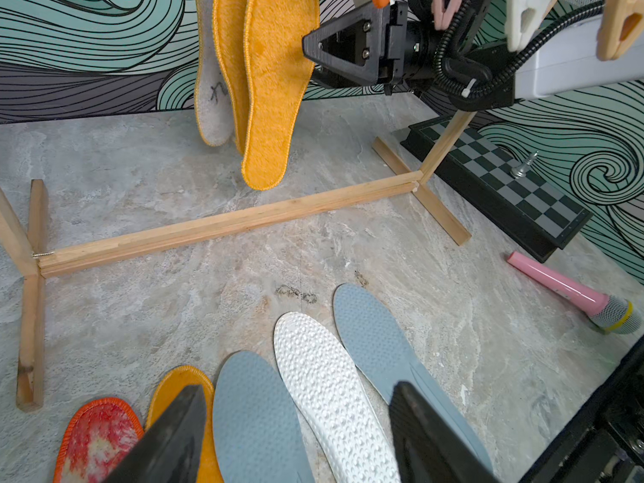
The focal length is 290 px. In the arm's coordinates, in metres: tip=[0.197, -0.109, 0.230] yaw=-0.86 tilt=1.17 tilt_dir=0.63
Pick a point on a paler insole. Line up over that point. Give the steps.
Paler insole: at (257, 430)
Spot straight below the gripper: (252, 452)
Offset right in the picture ≈ 0.002 m
Offset up in the picture ≈ 0.016 m
Picture right, in the arm's axes = (cos(yaw), sin(yaw)) = (cos(-0.86), sin(-0.86)) = (0.652, -0.758)
Picture up, in the arm's axes = (-sin(yaw), cos(yaw)) = (0.758, 0.652)
Move = offset right × picture right + offset up × picture up = 0.002 × (0.652, -0.758) + 0.016 × (0.758, 0.652) = (0.013, 0.009) m
Goal = tip + move = (0.197, -0.109) + (0.013, 0.009) = (0.210, -0.100) m
Distance to move = √(0.013² + 0.009²) = 0.016 m
Lined up to begin with (within 0.02 m)? 0.016 < 0.02, so yes
